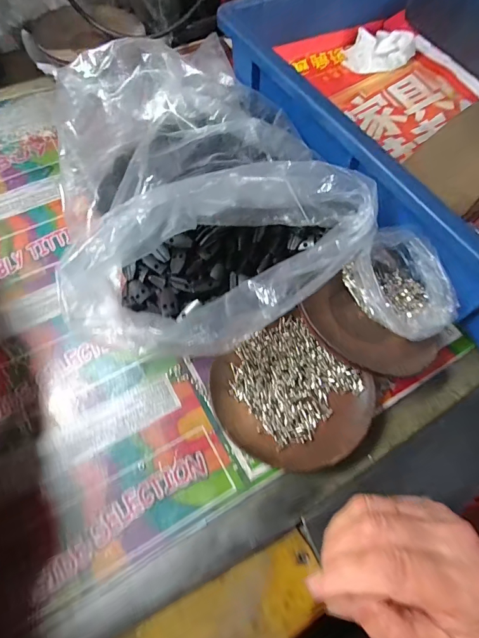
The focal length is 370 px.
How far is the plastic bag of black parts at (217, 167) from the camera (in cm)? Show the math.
Edges: (61, 196), (376, 196)
Physical span ≈ 26.4 cm
Span in pixels = 376 − 61 = 315 px
Depth = focal length × physical span / span in pixels = 370 × 26.4 / 315 = 31.0 cm
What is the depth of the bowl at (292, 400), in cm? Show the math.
Edges: (229, 353), (346, 458)
Physical span ≈ 11.4 cm
Span in pixels = √((346 − 229)² + (458 − 353)²) = 157 px
Depth = focal length × physical span / span in pixels = 370 × 11.4 / 157 = 26.9 cm
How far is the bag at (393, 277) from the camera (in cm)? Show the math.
Edges: (367, 246), (448, 328)
Physical span ≈ 8.8 cm
Span in pixels = √((448 − 367)² + (328 − 246)²) = 115 px
Depth = focal length × physical span / span in pixels = 370 × 8.8 / 115 = 28.3 cm
